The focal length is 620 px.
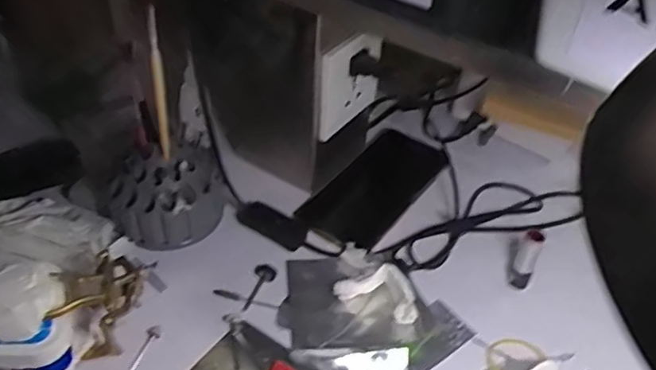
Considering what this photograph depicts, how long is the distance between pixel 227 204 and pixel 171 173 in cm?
7.6

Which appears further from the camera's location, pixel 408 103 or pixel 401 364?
pixel 408 103

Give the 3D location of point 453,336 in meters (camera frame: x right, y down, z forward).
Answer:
(0.099, 0.120, 0.486)

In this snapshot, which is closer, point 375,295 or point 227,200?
point 375,295

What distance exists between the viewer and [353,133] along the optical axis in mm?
653

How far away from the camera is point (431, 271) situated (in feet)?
1.75

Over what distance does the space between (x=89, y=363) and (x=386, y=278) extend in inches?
9.19

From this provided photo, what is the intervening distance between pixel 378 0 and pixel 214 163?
240 millimetres

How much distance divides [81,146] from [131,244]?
0.603 ft

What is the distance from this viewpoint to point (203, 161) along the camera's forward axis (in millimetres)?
543

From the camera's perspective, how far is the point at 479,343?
48.4cm

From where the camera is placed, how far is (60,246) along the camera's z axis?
0.52 m

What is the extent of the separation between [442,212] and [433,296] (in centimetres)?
11.0

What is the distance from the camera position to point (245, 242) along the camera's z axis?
1.758 ft

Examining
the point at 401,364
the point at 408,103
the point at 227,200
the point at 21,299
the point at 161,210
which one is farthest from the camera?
the point at 408,103

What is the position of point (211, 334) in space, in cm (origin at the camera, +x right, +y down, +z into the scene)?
(-9.1, 11.6, 47.4)

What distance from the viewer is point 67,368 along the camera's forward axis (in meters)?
0.44

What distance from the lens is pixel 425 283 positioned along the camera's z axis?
1.718 feet

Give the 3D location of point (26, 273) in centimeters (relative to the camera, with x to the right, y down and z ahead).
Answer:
(-20.7, 6.1, 41.9)

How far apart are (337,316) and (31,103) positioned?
1.384 ft

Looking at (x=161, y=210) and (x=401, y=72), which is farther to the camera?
(x=401, y=72)

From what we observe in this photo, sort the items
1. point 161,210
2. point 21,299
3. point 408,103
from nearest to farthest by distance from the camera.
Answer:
point 21,299 → point 161,210 → point 408,103

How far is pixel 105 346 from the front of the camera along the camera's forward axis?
45.1 cm
